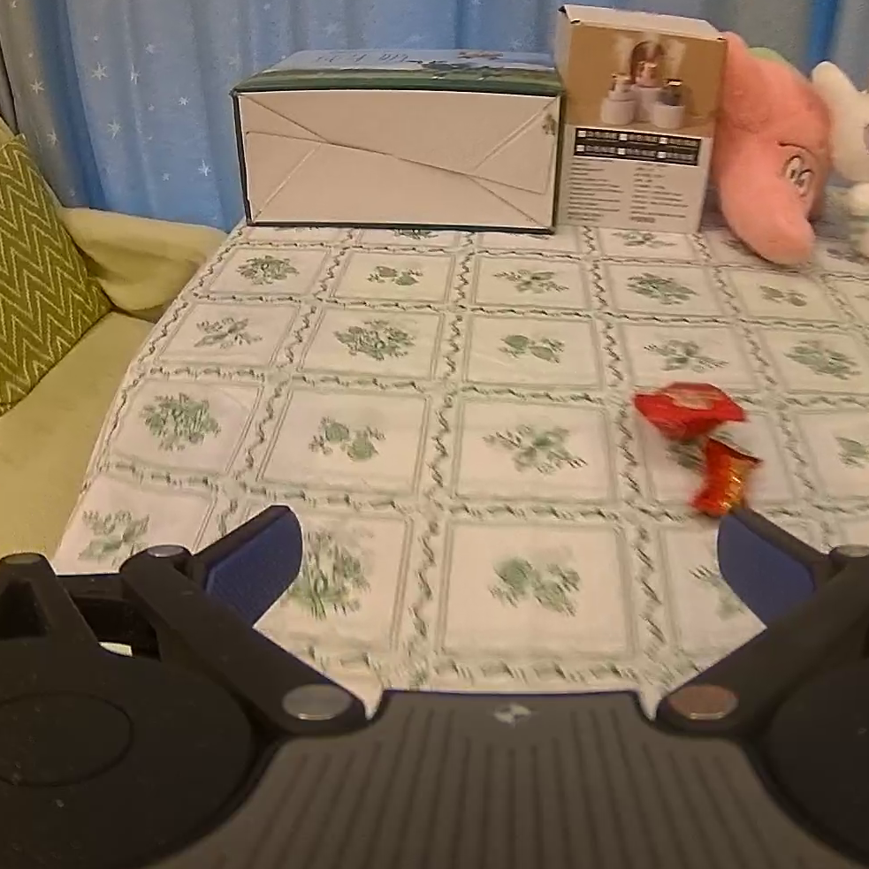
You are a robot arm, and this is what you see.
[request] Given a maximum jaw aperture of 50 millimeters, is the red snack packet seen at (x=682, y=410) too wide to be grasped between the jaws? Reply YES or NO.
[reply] NO
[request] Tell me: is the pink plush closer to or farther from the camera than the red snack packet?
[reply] farther
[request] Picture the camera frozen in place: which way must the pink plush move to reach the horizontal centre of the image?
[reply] left
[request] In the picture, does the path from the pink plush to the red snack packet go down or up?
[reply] down
